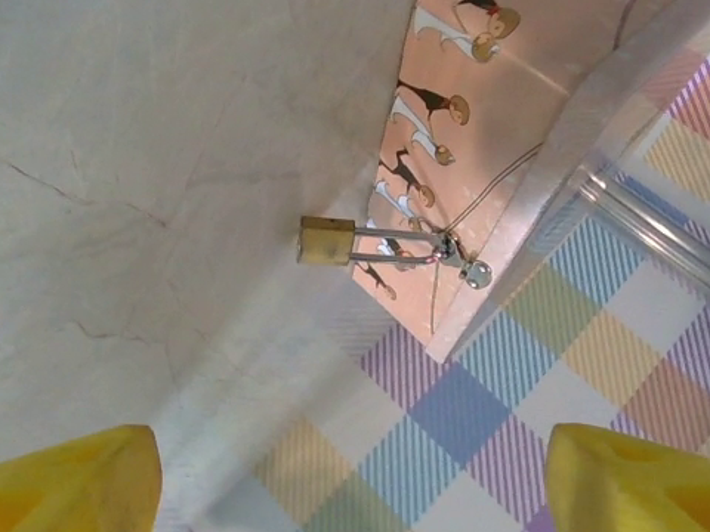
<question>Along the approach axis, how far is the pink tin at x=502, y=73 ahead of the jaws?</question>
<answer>14.6 cm</answer>
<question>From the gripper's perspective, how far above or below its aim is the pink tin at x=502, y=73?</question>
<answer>Up 3.3 cm</answer>
